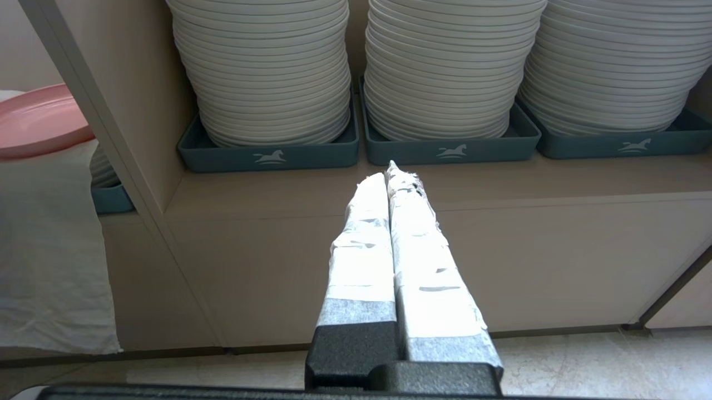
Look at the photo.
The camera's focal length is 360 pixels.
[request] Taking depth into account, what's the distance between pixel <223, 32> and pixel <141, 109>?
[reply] 13.2 centimetres
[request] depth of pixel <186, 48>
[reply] 44.8 centimetres
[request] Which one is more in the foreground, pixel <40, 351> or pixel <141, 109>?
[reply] pixel <141, 109>
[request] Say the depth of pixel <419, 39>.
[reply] 43.8 centimetres
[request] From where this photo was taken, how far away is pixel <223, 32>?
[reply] 41.2 centimetres
